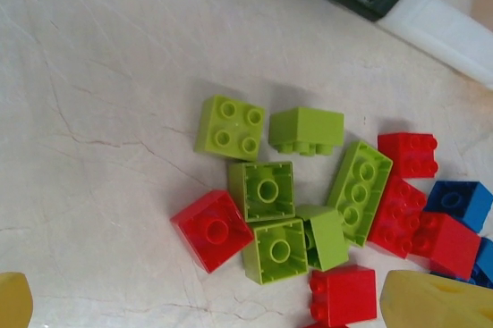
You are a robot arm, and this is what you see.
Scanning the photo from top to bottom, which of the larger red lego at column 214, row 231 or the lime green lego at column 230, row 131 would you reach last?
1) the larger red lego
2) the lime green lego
1
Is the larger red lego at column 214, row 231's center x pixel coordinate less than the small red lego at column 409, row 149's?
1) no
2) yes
2
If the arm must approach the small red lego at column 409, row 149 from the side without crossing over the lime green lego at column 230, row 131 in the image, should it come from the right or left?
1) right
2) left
1
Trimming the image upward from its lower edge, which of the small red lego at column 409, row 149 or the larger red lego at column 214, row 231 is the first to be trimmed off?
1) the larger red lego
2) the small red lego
1
